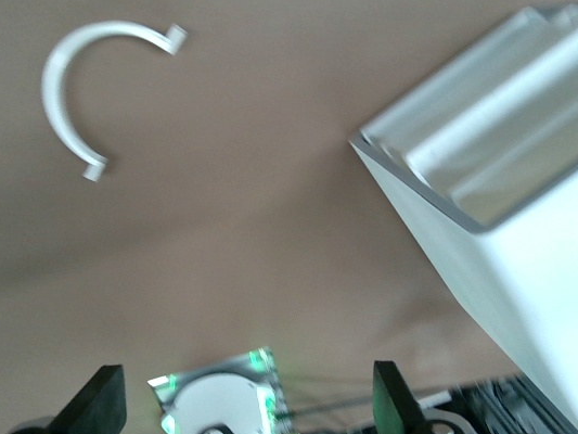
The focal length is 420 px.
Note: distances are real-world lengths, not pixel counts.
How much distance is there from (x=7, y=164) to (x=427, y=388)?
767 mm

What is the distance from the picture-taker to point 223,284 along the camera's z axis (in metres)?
0.596

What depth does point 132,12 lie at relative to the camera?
43.1 cm

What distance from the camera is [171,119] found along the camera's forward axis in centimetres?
48.6

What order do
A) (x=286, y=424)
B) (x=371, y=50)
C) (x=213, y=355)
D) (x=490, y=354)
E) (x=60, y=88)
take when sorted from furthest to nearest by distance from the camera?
(x=490, y=354) → (x=286, y=424) → (x=213, y=355) → (x=371, y=50) → (x=60, y=88)

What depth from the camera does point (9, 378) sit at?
1.907 feet

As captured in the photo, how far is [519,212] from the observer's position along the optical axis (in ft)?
0.977

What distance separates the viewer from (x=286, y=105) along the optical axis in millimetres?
510

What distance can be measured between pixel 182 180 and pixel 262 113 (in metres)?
0.129

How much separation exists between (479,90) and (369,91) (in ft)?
0.429

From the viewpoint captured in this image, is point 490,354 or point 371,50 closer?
point 371,50

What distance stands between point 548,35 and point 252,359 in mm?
578

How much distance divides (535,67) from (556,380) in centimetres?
29.0

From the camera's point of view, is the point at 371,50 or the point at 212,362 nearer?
the point at 371,50

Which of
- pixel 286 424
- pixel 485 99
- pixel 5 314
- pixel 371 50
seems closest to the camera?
pixel 485 99

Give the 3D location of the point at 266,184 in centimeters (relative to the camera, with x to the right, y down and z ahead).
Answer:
(-3.0, -4.2, 54.7)

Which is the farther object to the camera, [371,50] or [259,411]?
[259,411]

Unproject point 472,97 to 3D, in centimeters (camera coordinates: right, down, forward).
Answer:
(19.5, -12.7, 44.8)

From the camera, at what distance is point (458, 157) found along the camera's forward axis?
0.403m

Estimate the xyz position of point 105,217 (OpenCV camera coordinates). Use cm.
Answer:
(-22.9, 0.1, 51.7)

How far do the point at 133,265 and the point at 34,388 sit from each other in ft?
0.825

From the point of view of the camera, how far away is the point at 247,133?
51.4 centimetres

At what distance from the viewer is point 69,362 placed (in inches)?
23.32
